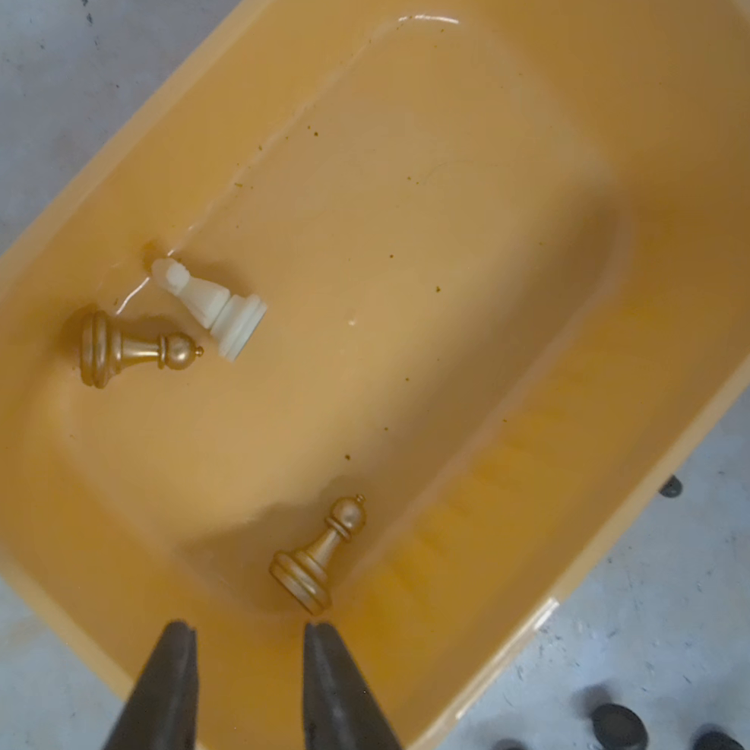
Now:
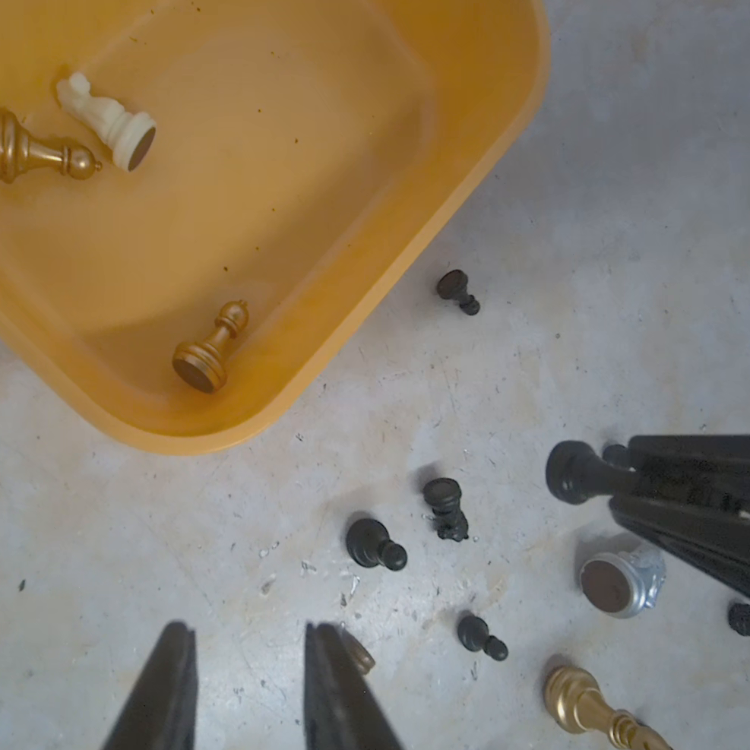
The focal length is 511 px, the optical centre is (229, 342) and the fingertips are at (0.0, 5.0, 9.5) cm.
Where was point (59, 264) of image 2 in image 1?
[155, 465]
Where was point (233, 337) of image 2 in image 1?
[346, 543]
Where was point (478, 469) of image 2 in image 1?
[667, 688]
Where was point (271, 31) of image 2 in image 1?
[409, 150]
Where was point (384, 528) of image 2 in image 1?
out of view
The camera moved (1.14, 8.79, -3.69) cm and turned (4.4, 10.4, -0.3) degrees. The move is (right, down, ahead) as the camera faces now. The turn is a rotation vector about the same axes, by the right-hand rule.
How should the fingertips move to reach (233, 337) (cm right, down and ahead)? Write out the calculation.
In image 1: (346, 543)
Lens distortion: small
Corrected for the turn = (346, 543) rotated by (-4.4, -10.4, 0.3) degrees = (252, 585)
Disparity in y = 585 - 337 = 248 px
Pixels from centre = 585 - 342 = 243 px
Depth = (focal length * move down - pixels from centre * move ahead) / disparity = (511 * 8.79 - 243 * (-3.69)) / 248 = (4491.69 - (-896.67)) / 248 = 5388.36 / 248 = 21.7 cm
Right of the camera = (x - centre x) * depth / focal length = (233 - 229) * 21.7 / 511 = 0.2 cm
Down from the camera = (y - centre y) * depth / focal length = (337 - 342) * 21.7 / 511 = -0.2 cm
Offset = (right, down, depth) - fingertips = (0.2, -0.2, 21.7) - (0.0, 5.0, 9.5) = (0.2, -5.2, 12.2) cm
Would closing now pinch that exact spot? no
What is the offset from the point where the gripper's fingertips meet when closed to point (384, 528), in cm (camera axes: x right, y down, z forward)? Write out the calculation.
In image 1: out of view, so can't triangulate
Estimated depth ≈ 24.0 cm
Right of the camera ≈ 7.3 cm
Down from the camera ≈ 8.2 cm
Offset = (right, down, depth) - fingertips = (7.3, 8.2, 24.0) - (0.0, 5.0, 9.5) = (7.3, 3.2, 14.5) cm
Would closing now pinch that exact spot? no
